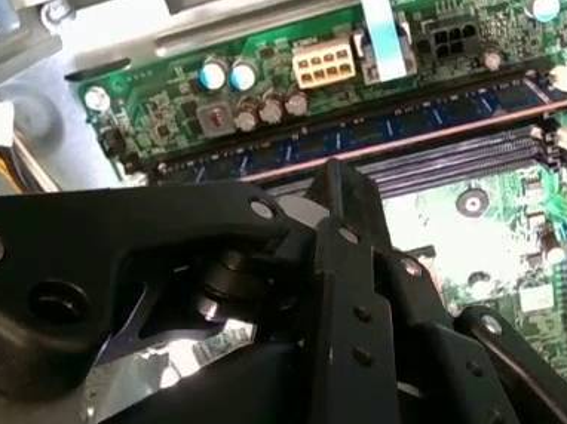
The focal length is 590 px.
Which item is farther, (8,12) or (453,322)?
(8,12)

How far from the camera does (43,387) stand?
6.8cm

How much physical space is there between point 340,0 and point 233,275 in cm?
12.0

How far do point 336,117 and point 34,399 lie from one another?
0.467ft

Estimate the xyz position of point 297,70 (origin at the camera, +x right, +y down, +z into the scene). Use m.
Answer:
(0.005, -0.044, 0.183)

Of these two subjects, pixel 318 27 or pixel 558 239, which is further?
pixel 558 239

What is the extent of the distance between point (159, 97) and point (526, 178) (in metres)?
0.13

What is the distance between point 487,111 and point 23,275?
5.43 inches

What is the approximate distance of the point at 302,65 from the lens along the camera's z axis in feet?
0.60

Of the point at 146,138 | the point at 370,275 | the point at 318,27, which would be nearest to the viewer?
the point at 370,275

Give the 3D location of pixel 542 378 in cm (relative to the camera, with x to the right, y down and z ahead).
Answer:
(4.7, 3.0, 10.3)

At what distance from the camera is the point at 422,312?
0.11m

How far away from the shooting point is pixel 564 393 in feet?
0.33

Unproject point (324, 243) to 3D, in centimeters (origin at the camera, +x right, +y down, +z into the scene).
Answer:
(0.8, 0.6, 11.2)

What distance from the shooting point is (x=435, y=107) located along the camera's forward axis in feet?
0.60

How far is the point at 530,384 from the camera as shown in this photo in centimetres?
10.2

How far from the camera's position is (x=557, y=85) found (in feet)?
0.58

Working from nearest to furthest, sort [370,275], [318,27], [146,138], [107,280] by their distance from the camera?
[107,280] < [370,275] < [318,27] < [146,138]

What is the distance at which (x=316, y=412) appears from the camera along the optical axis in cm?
6.9

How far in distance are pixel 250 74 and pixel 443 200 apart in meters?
0.09

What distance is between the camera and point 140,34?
7.96 inches

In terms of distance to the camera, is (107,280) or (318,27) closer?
(107,280)

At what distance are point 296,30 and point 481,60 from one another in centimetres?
6.0
